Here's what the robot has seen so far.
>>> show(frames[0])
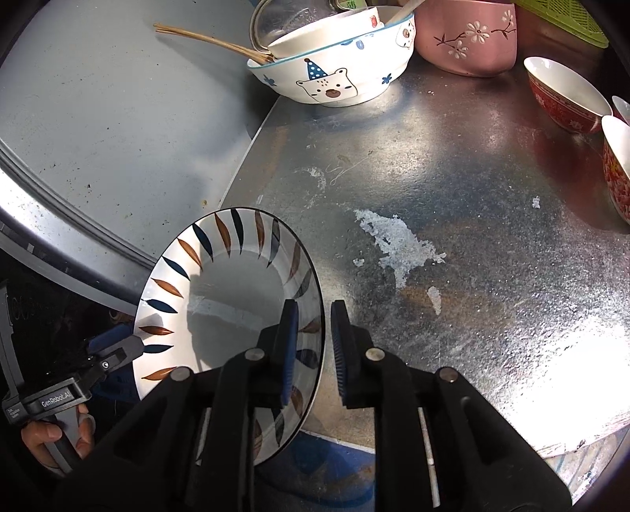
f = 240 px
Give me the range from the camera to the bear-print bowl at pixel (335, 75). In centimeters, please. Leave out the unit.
16.7

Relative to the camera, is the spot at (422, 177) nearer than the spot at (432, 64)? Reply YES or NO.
YES

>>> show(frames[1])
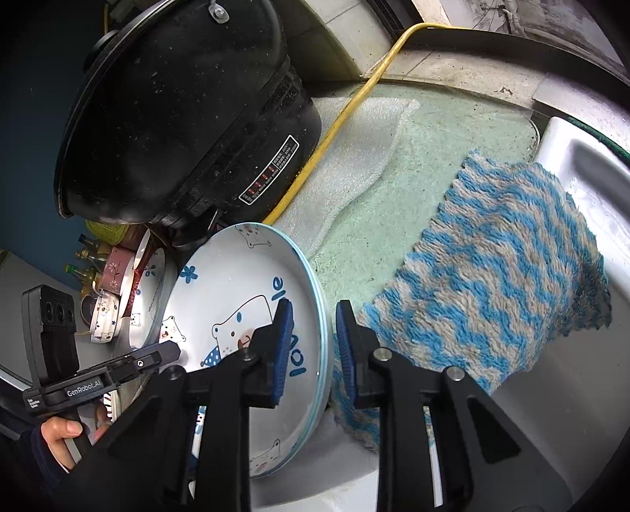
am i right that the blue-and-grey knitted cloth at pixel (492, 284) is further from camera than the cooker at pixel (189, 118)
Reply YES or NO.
NO

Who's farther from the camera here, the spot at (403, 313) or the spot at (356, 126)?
spot at (356, 126)

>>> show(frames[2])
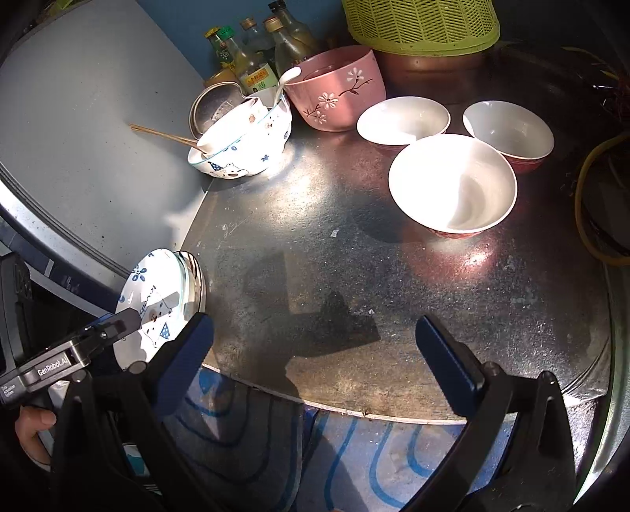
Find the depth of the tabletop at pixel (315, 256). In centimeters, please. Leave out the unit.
25.4

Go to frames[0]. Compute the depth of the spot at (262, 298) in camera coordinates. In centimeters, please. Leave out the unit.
16.9

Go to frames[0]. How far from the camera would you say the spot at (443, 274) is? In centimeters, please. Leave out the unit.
12.9

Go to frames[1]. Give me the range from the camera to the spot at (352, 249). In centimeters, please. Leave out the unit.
15.8

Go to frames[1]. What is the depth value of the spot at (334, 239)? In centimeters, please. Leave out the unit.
17.1

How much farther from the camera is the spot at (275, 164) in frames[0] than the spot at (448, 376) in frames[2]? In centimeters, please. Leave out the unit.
17.1

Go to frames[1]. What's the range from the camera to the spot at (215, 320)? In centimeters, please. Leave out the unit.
19.2

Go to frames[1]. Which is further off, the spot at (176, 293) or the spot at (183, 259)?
spot at (183, 259)

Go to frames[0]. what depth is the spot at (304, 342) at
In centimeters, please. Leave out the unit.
13.3

